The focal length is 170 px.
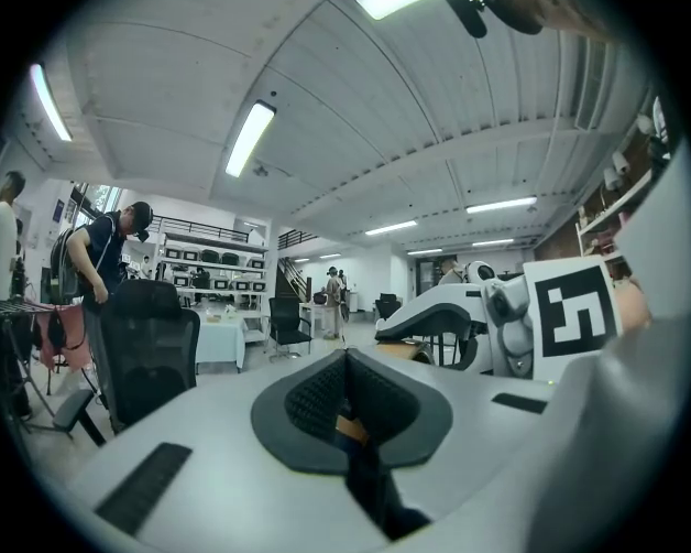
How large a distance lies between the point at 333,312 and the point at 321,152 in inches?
115.11

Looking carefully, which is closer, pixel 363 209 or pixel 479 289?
pixel 479 289

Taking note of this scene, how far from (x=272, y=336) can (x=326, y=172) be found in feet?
8.356

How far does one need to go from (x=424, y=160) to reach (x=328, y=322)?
3468mm

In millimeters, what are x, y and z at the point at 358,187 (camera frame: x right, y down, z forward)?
(196, -1374, 2367)

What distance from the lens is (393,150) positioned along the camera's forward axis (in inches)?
68.11

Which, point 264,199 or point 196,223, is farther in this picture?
point 196,223

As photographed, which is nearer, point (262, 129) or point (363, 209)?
point (262, 129)

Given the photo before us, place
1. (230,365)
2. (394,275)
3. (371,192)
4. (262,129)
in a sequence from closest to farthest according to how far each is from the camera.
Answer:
(262,129)
(230,365)
(371,192)
(394,275)

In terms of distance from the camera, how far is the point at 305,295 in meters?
5.507

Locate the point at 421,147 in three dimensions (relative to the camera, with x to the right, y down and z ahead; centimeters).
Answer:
(94.5, -158.6, 160.4)

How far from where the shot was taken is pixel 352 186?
2419mm

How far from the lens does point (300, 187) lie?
2613mm

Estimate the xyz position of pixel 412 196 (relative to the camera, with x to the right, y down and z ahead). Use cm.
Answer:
(122.3, -146.0, 272.8)

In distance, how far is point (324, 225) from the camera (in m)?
4.214

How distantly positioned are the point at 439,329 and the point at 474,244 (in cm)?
548.4

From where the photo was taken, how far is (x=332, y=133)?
1.518 metres

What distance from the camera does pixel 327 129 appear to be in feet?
4.773

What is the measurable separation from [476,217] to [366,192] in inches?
106.61

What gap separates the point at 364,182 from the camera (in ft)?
7.426

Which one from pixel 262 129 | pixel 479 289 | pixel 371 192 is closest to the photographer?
pixel 479 289

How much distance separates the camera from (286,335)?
2211 mm

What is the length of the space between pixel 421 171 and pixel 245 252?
136.13 inches
